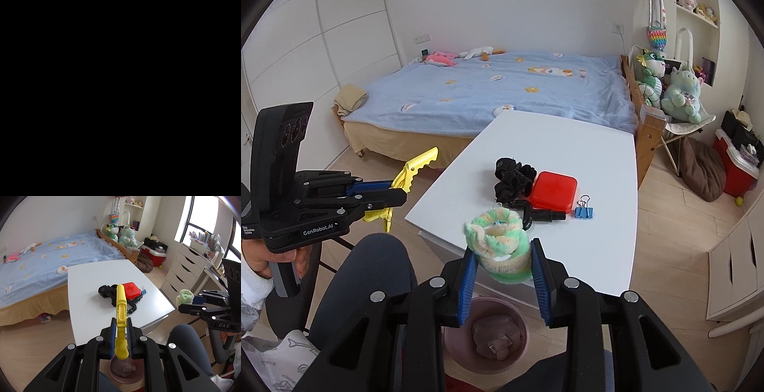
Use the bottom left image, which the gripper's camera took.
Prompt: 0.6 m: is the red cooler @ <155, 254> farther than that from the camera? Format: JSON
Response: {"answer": true}

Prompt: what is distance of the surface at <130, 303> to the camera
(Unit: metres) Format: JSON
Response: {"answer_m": 0.284}

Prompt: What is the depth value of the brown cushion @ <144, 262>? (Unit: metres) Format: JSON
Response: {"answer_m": 1.423}

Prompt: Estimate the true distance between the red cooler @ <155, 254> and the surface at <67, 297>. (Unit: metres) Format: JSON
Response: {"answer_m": 1.448}

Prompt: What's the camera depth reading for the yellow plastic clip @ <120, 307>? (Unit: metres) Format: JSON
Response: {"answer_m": 0.119}

